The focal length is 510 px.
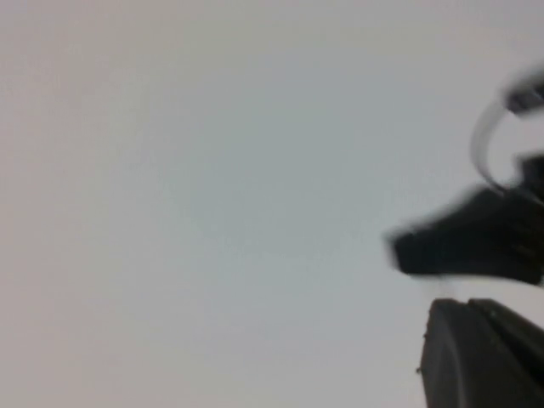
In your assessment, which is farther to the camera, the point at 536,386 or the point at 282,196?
the point at 282,196

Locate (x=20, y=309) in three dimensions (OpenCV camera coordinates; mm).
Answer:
(-235, 95, 497)

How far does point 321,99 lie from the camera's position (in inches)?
21.34

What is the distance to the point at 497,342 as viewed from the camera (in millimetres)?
91

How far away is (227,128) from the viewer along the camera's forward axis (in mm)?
529

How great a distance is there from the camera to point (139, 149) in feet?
1.70

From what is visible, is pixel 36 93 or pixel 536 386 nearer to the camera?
pixel 536 386

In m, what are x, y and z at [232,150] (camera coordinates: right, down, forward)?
(-0.035, -0.062, 0.529)

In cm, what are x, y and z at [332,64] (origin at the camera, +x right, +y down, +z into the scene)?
(7.0, -15.5, 54.5)

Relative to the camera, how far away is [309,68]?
54.1 cm

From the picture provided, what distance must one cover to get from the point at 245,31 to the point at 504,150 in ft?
0.99

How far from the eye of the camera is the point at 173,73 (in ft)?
1.72

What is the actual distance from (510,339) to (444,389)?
0.056 feet

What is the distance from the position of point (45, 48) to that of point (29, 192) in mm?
141

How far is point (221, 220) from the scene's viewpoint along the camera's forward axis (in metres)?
0.53

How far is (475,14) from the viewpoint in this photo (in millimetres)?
566

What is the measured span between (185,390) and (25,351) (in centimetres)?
15.8

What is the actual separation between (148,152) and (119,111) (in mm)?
49

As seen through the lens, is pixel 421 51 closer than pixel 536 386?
No

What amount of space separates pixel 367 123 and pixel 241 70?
5.65 inches

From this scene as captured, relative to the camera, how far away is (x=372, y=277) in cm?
54.5
